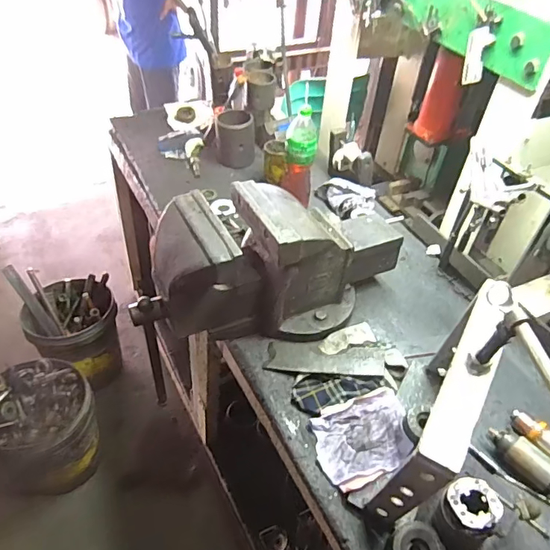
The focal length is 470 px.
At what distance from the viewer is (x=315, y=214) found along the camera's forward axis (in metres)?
0.981

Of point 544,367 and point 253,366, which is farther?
point 253,366

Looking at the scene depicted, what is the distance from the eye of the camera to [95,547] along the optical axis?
4.482ft

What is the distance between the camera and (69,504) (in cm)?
145.9

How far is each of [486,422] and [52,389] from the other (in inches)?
47.15

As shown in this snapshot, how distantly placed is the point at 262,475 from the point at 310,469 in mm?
692

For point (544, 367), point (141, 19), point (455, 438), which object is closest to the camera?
point (544, 367)

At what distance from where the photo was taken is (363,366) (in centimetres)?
87.5

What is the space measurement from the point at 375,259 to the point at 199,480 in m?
1.051

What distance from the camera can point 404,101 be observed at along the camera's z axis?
5.762 ft

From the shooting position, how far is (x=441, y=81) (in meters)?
1.338

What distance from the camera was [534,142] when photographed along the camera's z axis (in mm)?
1110

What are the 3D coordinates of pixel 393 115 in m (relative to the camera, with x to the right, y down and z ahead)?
(0.454, -0.604, 1.821)

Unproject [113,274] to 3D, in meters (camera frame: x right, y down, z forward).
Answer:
(-0.756, 0.002, 2.208)

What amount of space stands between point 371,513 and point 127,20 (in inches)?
90.56

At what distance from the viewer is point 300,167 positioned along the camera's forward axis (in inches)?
47.85

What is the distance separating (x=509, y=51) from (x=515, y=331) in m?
0.751

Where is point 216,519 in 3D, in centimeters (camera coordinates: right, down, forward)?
(-19.7, 81.5, 149.8)

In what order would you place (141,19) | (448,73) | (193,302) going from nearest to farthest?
(193,302)
(448,73)
(141,19)

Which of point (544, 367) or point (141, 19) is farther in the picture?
point (141, 19)

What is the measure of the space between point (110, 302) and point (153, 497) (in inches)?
27.53

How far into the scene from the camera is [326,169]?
1.479 meters

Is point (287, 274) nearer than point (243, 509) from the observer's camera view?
Yes
